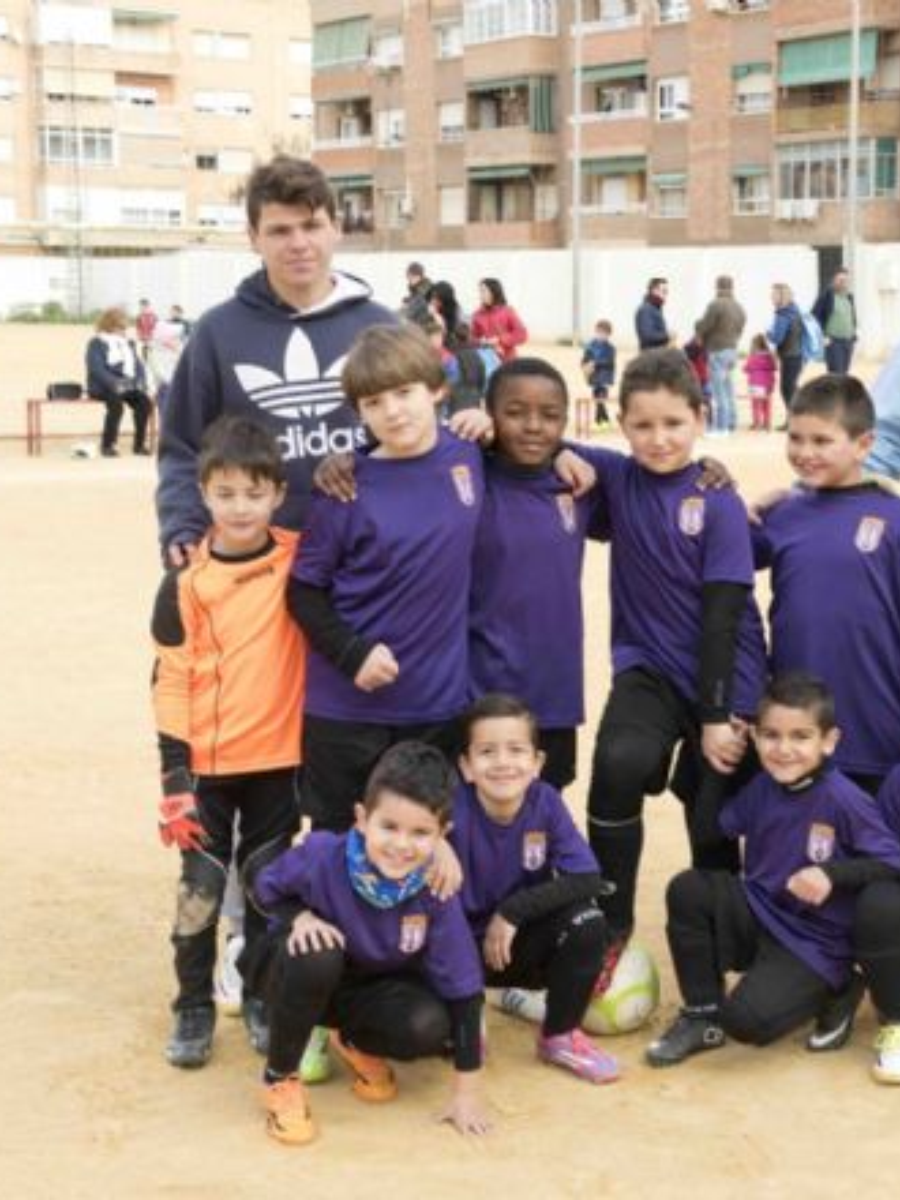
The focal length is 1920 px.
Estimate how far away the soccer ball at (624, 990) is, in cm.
523.4
